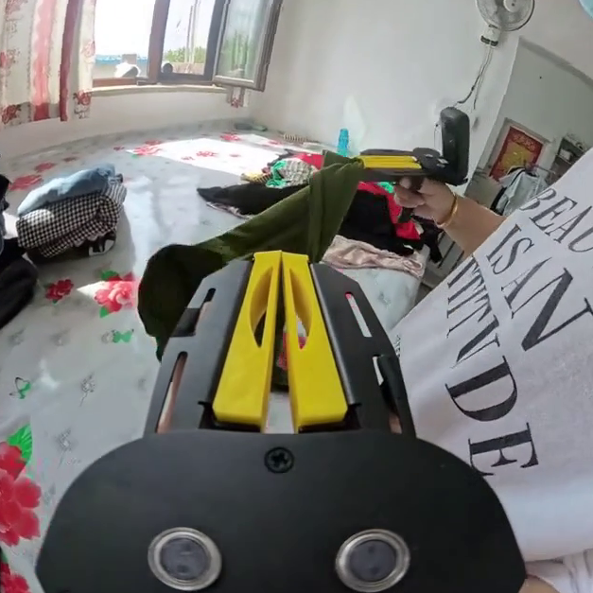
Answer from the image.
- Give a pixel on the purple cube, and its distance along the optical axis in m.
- I can't see the purple cube here.
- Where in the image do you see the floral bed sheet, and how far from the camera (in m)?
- <65, 378>, 0.38 meters
